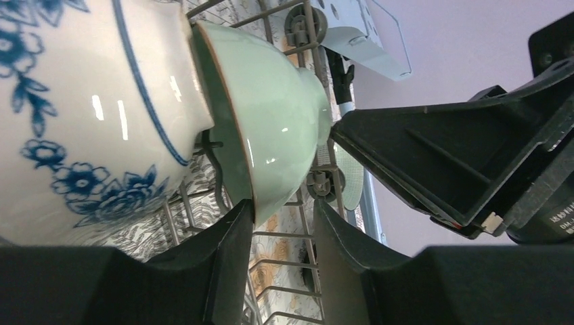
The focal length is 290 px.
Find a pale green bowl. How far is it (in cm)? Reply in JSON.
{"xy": [268, 101], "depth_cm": 12.9}
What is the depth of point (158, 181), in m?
0.099
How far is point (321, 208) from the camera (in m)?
0.126
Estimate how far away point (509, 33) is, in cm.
50.1
